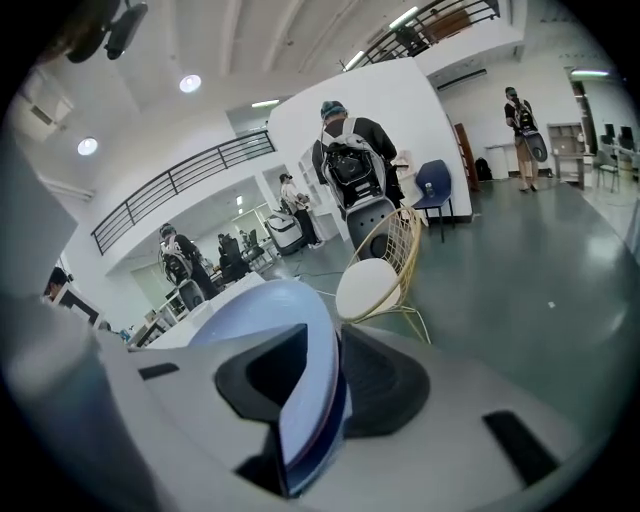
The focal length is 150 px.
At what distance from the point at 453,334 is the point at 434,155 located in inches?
71.97

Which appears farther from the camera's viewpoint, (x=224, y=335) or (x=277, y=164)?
(x=277, y=164)

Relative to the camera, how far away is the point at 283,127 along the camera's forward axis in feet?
9.774

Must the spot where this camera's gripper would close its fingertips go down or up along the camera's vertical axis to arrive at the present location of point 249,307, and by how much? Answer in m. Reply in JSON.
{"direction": "down", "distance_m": 0.049}

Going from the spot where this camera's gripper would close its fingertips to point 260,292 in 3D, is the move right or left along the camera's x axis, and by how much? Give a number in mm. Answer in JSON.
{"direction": "left", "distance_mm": 115}

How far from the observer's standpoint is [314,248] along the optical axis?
10.336 ft

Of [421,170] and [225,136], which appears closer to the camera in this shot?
[421,170]

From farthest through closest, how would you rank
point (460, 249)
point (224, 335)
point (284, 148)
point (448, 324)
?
1. point (284, 148)
2. point (460, 249)
3. point (448, 324)
4. point (224, 335)

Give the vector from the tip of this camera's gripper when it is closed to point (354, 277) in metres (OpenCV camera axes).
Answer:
(0.165, 0.071, 0.695)

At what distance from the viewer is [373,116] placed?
1550mm

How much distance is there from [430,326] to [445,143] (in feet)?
6.039

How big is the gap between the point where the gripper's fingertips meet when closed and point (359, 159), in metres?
0.946

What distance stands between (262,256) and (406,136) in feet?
13.788

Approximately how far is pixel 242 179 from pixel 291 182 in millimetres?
1750

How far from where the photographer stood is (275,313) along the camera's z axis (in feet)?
0.811

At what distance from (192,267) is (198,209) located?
312.5cm

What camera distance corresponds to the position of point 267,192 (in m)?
3.909

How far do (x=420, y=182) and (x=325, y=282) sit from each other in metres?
1.668

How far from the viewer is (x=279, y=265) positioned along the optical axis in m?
3.262

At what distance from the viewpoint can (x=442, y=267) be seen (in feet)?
3.795

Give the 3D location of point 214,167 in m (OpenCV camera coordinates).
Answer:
(-2.971, -2.340, 3.210)

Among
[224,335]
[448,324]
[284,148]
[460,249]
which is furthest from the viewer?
[284,148]

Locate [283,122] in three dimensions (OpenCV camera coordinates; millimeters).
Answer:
(-993, -3155, 2876)

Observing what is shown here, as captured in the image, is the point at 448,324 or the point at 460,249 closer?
the point at 448,324

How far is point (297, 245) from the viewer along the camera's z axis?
141.80 inches

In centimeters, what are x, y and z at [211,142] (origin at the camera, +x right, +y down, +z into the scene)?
(-316.9, -312.9, 305.8)

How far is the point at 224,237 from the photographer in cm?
263.1
